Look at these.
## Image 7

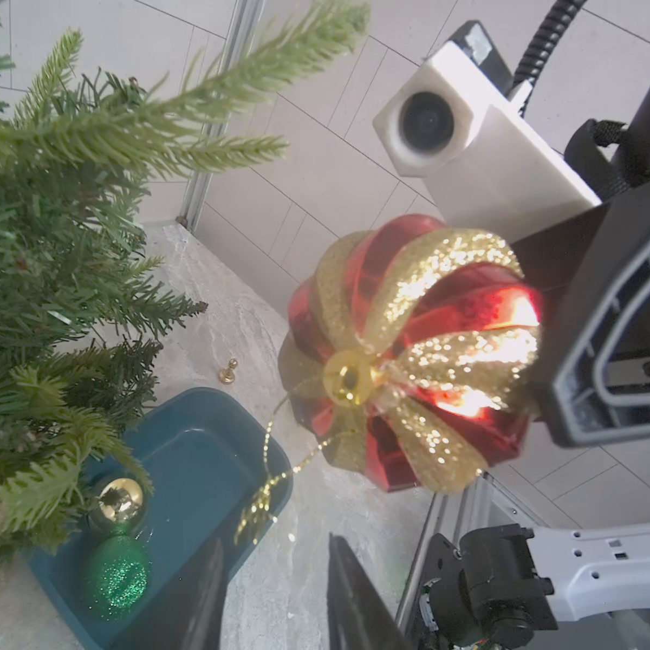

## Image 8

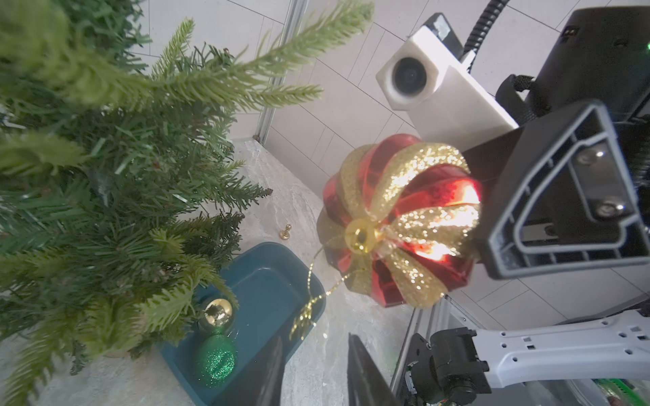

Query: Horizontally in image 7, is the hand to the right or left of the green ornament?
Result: right
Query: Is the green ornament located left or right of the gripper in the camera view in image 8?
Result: left
